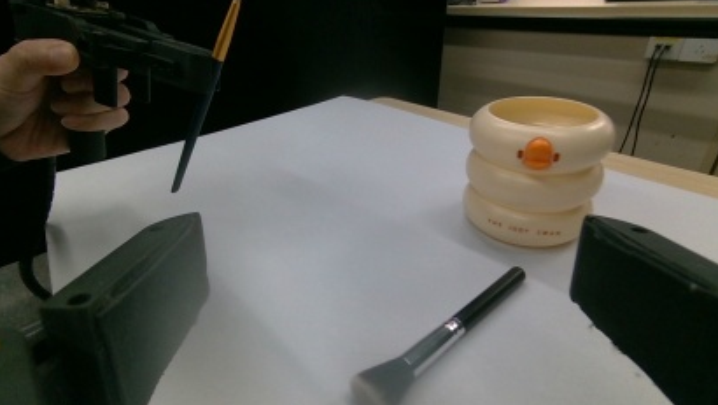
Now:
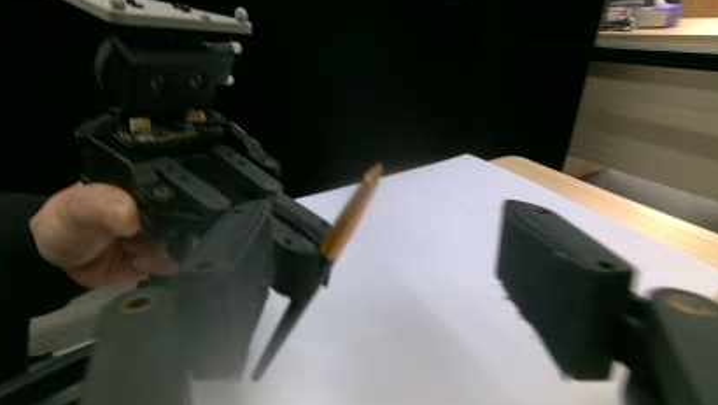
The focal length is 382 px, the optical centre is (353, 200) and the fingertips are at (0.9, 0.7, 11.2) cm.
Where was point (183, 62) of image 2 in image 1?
out of view
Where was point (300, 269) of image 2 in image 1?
[202, 64]
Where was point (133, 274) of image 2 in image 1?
[53, 142]
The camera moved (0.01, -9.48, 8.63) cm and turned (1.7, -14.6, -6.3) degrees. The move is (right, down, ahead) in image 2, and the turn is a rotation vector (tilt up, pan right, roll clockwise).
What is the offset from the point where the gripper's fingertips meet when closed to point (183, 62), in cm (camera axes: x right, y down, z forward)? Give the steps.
Same point in image 1: out of view, so can't triangulate
Depth by eye ≈ 17.2 cm
Right of the camera = (x - centre x) · depth / focal length = (183 - 353) · 17.2 / 382 = -7.7 cm
Down from the camera = (y - centre y) · depth / focal length = (62 - 200) · 17.2 / 382 = -6.2 cm
Offset = (right, down, depth) - fingertips = (-7.7, -6.2, 17.2) - (0.9, 0.7, 11.2) = (-8.6, -6.9, 6.0) cm
Would the fingertips close on that exact spot? no
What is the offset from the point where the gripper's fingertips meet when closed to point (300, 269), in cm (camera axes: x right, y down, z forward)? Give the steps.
Same point in image 1: (202, 64)
Lens distortion: small
With the camera's turn undone = (202, 64) rotated by (-1.7, 14.6, 6.3) degrees = (321, 75)
Shift in y = 75 - 269 = -194 px
Pixels from centre = 75 - 200 = -125 px
Depth = (focal length · move down - pixels from centre · move ahead) / shift = (382 · (-9.48) - (-125) · 8.63) / (-194) = (-3621.36 - (-1078.75)) / (-194) = -2542.61 / (-194) = 13.1 cm
Right of the camera = (x - centre x) · depth / focal length = (300 - 353) · 13.1 / 382 = -1.8 cm
Down from the camera = (y - centre y) · depth / focal length = (269 - 200) · 13.1 / 382 = 2.4 cm
Offset = (right, down, depth) - fingertips = (-1.8, 2.4, 13.1) - (0.9, 0.7, 11.2) = (-2.7, 1.7, 1.9) cm
Would the fingertips close on that exact spot? no
